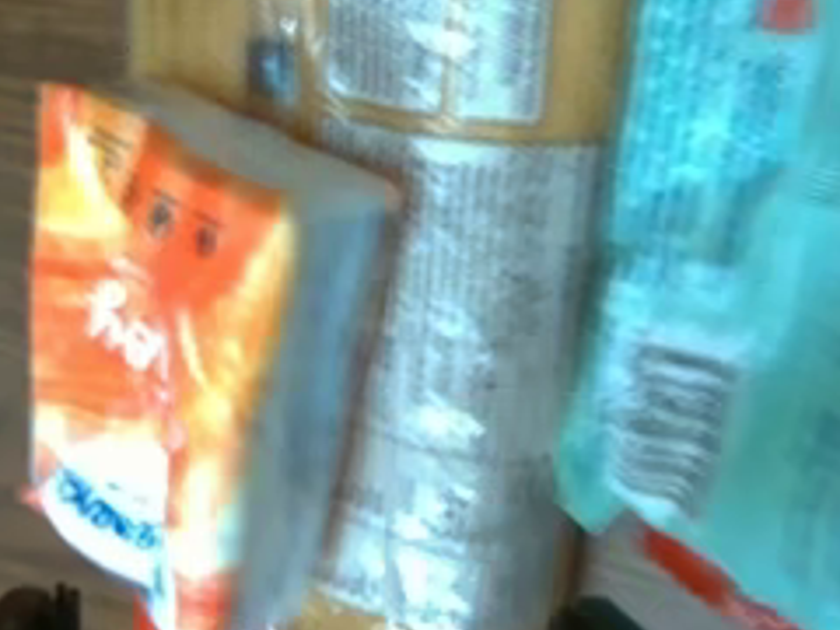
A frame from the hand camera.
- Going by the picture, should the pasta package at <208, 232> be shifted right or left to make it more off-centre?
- Left
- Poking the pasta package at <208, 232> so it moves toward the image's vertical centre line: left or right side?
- Left
